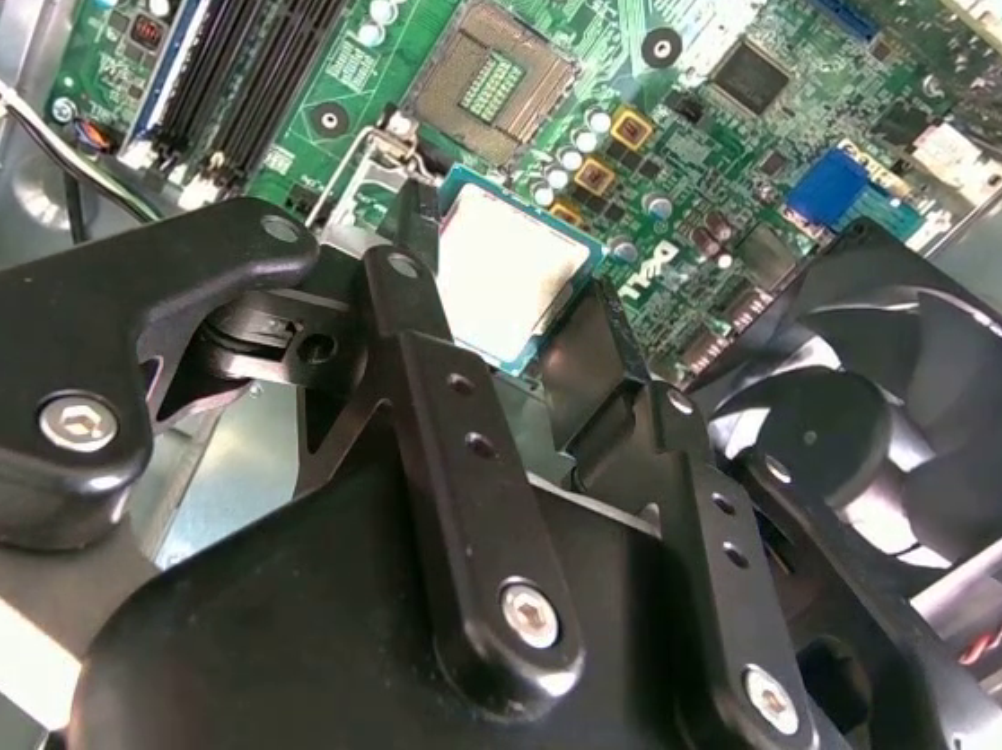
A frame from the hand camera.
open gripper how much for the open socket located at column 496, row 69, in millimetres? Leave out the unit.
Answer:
40
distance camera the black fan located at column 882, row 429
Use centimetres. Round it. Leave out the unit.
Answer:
15
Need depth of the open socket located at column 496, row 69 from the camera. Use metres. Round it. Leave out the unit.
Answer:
0.22
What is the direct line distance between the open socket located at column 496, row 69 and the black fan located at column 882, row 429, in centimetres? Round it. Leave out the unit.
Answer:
15
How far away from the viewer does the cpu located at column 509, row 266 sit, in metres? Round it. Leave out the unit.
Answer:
0.15
